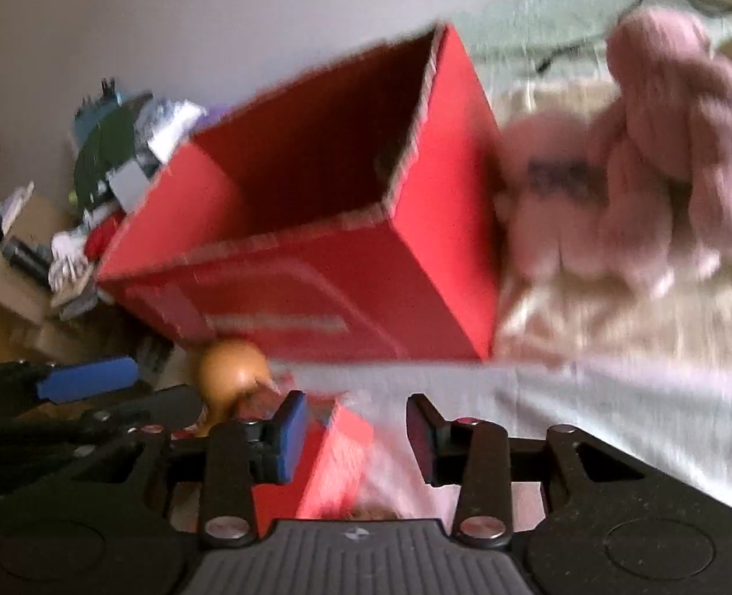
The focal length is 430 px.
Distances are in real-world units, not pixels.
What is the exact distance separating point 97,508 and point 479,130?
290 millimetres

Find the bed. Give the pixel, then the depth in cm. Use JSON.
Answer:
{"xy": [651, 395], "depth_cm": 19.0}

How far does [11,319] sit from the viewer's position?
41.37 inches

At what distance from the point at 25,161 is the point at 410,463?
185.3 centimetres

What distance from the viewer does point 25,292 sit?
98.9cm

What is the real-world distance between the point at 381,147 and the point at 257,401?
0.783ft

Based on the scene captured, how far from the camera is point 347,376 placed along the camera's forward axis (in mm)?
301

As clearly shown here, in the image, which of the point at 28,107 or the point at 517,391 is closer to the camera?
the point at 517,391

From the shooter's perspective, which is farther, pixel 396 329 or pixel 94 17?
pixel 94 17

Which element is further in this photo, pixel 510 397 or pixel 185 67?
pixel 185 67

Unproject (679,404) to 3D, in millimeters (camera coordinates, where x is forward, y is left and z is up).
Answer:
(178, -162, -56)

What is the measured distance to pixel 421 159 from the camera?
190 mm

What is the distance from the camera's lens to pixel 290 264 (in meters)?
0.211

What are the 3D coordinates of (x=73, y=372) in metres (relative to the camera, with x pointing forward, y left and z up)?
(0.179, 0.145, -0.037)

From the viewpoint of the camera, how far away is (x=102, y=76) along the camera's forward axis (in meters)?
0.870

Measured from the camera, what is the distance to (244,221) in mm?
481

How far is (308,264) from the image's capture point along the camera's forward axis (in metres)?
0.207

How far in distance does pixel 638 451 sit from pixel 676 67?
0.641ft

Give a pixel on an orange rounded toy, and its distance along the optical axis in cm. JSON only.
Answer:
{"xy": [233, 372], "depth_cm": 29.6}
